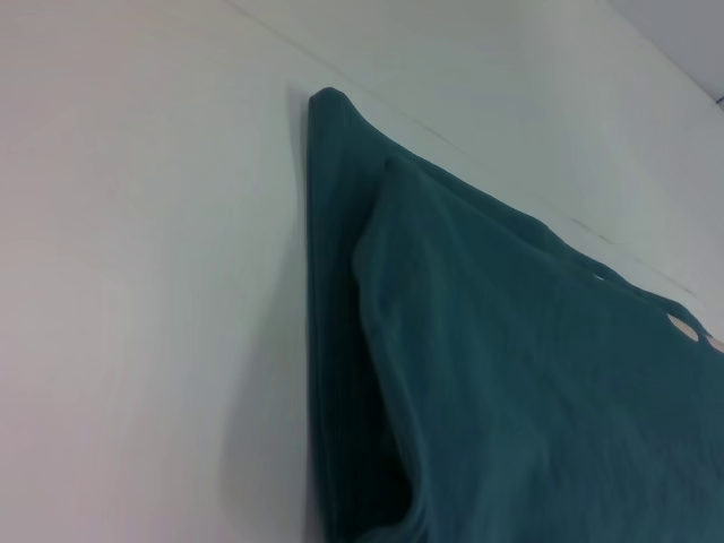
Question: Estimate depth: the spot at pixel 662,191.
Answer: approx. 0.690 meters

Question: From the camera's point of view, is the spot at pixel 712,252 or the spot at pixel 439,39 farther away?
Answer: the spot at pixel 712,252

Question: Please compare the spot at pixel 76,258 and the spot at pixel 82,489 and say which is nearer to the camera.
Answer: the spot at pixel 82,489

